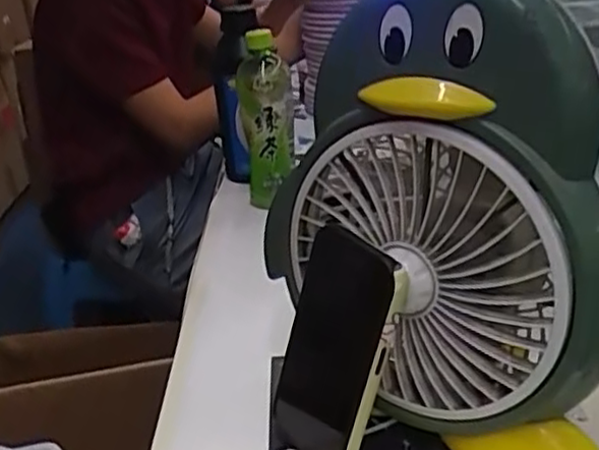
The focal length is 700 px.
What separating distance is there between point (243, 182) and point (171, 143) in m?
0.397

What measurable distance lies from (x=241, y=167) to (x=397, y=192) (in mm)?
542

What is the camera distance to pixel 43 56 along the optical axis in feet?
4.169

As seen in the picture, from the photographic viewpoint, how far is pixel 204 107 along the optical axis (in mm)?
1278

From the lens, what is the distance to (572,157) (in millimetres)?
455

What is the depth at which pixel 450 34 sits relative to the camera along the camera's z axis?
373mm

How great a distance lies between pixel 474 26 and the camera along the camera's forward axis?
349 millimetres

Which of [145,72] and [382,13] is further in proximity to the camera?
[145,72]

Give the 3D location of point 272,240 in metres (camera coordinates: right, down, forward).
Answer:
(-0.020, 0.011, 0.504)

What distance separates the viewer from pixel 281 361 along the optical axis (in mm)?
573

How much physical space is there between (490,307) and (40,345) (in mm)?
1143

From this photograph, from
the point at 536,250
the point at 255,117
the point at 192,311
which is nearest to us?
the point at 536,250

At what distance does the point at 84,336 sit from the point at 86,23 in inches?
22.89

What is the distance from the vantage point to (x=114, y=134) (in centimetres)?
122.7

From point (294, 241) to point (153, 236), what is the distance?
0.788 meters

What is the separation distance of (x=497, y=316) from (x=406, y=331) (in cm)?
5.8

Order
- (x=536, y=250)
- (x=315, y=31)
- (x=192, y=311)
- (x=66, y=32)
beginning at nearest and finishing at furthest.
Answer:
(x=536, y=250)
(x=192, y=311)
(x=315, y=31)
(x=66, y=32)

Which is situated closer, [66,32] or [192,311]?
[192,311]

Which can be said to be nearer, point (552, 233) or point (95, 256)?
point (552, 233)

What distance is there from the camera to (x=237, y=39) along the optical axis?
35.01 inches

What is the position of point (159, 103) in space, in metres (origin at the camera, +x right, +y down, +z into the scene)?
(-0.254, -0.220, 1.258)

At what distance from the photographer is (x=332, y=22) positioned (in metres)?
0.965

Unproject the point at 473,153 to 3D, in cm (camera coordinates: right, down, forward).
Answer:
(9.0, -3.7, 37.0)
